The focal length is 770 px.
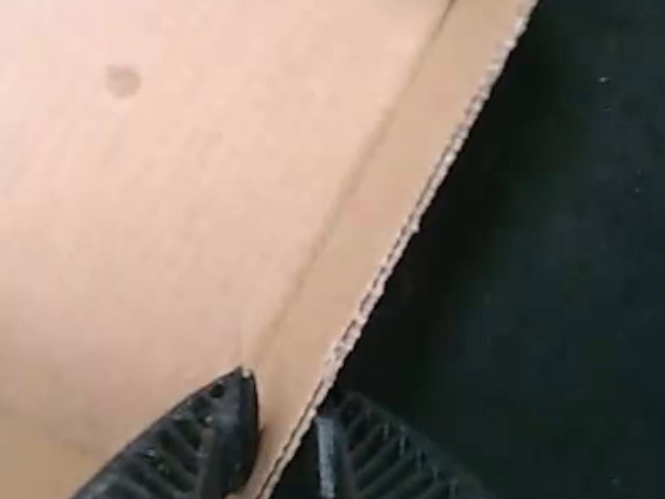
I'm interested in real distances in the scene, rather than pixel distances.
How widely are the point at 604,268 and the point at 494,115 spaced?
0.042m

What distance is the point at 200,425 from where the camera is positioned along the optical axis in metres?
0.115

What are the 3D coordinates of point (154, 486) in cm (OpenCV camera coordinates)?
(-2.4, 3.2, 10.1)

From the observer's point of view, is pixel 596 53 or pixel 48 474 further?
pixel 596 53

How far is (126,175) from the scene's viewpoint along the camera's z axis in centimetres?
14.9

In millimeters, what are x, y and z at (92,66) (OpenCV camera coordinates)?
(-47, -35, 153)

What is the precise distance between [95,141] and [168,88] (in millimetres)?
18

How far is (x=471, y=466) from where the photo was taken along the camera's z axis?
0.163 meters

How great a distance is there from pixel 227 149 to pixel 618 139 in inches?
3.50

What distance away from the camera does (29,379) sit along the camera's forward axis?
0.143 meters

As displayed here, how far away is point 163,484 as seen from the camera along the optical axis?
101mm

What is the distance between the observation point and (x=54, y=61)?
15.1 cm

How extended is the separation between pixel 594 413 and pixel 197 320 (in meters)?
0.091

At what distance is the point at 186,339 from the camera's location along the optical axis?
0.147 m

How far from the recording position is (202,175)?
0.498 feet

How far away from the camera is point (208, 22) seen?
0.521 ft

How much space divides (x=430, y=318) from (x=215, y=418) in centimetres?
6.3

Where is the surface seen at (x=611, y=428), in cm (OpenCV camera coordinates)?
(6.3, 4.0, 17.0)

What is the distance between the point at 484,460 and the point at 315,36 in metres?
0.096
